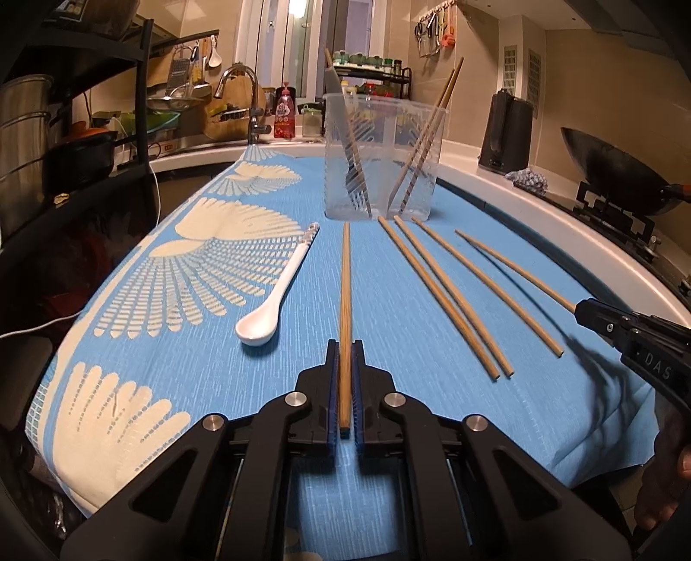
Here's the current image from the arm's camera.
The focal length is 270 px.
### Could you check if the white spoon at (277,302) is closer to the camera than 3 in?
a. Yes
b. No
b. No

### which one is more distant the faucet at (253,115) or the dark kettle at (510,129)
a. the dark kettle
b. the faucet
b. the faucet

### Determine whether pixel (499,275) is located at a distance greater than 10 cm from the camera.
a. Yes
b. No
a. Yes

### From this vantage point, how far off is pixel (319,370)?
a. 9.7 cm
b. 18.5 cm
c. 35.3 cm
a. 9.7 cm

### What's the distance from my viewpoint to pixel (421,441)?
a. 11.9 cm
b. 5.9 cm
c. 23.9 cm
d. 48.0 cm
b. 5.9 cm

